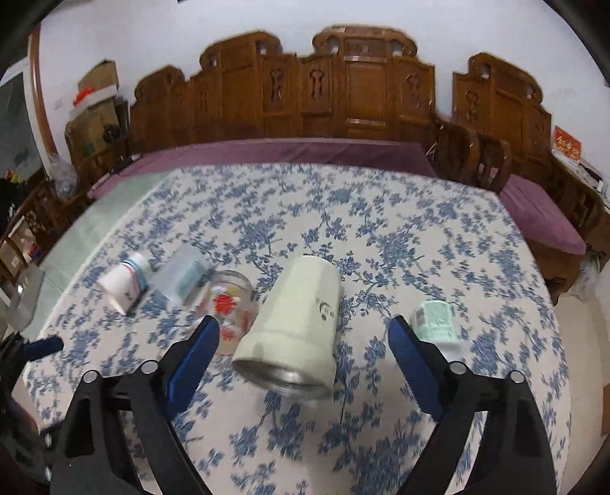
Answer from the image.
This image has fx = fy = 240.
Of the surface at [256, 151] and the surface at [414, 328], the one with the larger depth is the surface at [256, 151].
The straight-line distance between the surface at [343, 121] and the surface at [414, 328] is 111cm.
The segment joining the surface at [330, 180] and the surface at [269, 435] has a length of 50cm.
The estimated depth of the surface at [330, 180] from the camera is 52cm.
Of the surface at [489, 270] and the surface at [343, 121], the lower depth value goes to the surface at [489, 270].
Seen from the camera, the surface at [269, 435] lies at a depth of 18cm.
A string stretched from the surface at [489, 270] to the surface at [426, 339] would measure 23cm.
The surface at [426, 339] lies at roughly 19cm from the camera.
